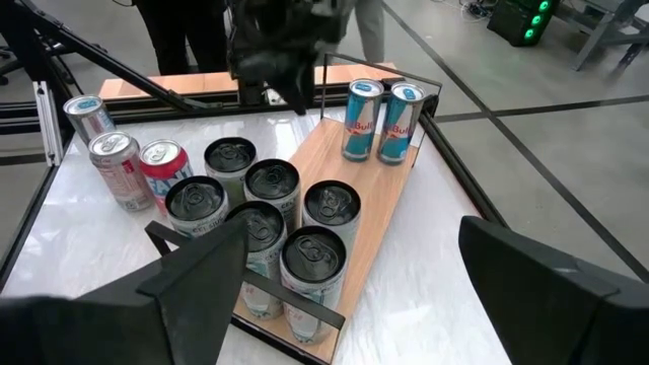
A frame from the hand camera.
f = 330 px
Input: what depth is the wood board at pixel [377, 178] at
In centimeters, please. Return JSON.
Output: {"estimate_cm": 55.4}
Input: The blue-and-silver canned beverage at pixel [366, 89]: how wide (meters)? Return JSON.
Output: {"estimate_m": 0.047}
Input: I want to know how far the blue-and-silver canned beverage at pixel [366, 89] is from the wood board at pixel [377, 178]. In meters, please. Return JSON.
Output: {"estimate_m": 0.148}
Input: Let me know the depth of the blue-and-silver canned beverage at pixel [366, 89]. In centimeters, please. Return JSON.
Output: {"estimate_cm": 50.4}
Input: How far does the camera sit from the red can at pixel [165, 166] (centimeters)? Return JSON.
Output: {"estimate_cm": 43.9}
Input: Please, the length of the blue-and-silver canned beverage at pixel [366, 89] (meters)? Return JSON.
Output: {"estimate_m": 0.139}
